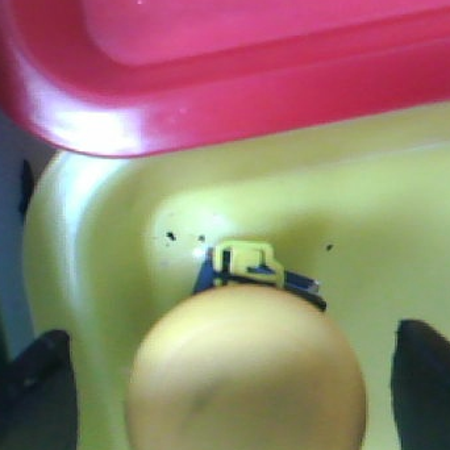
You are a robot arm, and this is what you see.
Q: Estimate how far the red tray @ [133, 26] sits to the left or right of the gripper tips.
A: left 29mm
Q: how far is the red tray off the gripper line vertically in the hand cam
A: up 53mm
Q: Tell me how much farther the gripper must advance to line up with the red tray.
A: about 76mm
